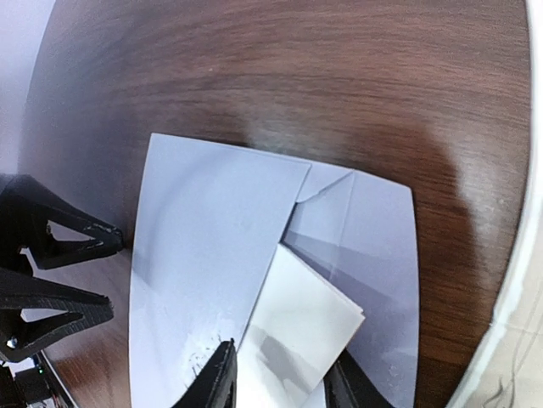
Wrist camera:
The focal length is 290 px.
- Does the end effector need a leftward or rightward shift to align with the envelope located at (219,204)?
1) left 2) right
- 1) left
- The envelope located at (219,204): how far above or below the gripper axis, as the wrist camera sees it?
1) up by 39 millimetres 2) down by 39 millimetres
- 1) up by 39 millimetres
- How much approach distance remains between the fingertips and the envelope located at (219,204)?
1) 44 millimetres 2) 91 millimetres 3) 187 millimetres 4) 387 millimetres
- 1) 44 millimetres
